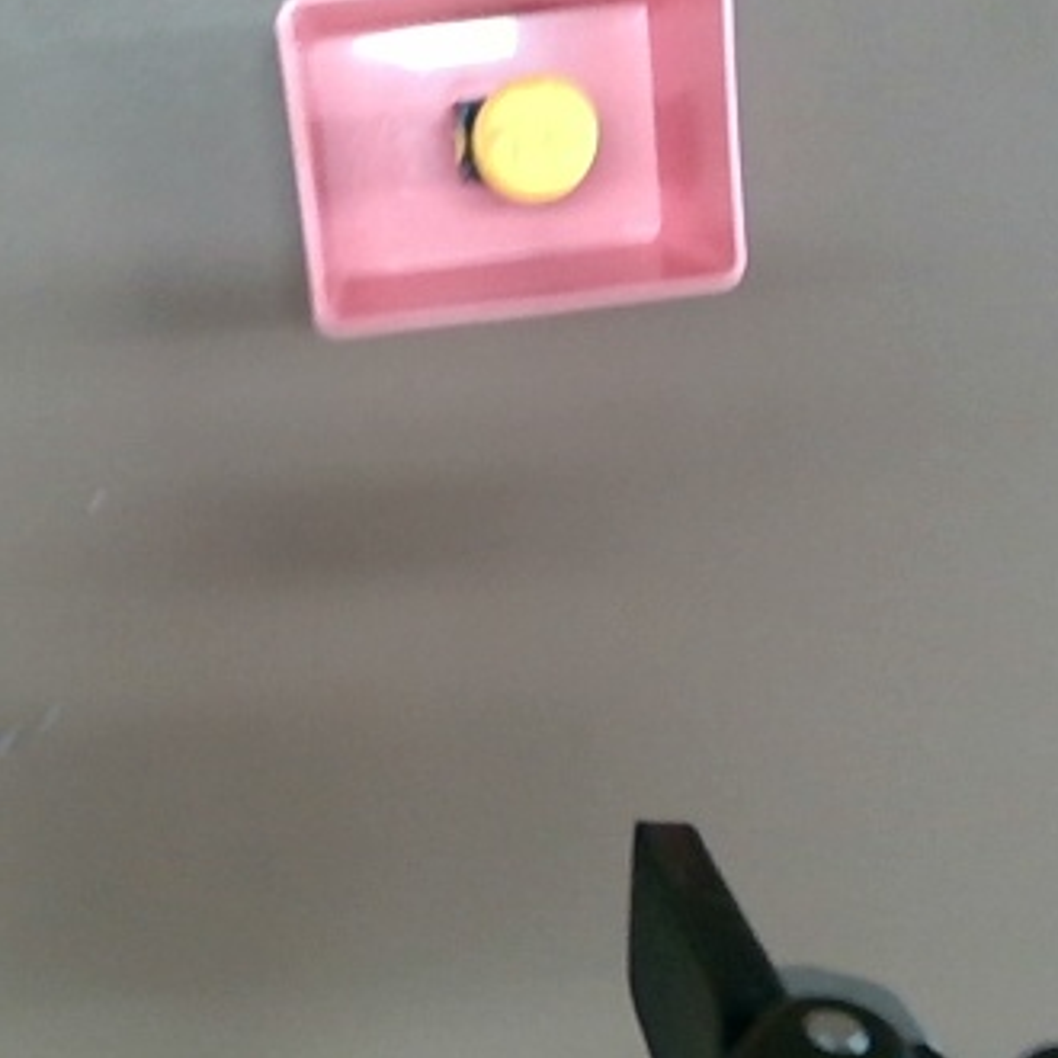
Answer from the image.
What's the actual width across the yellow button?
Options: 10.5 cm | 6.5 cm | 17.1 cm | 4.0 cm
4.0 cm

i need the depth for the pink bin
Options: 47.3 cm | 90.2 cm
47.3 cm

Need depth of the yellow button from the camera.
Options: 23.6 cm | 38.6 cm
38.6 cm

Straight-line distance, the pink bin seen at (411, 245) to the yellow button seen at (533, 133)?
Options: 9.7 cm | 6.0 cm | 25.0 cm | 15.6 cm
9.7 cm

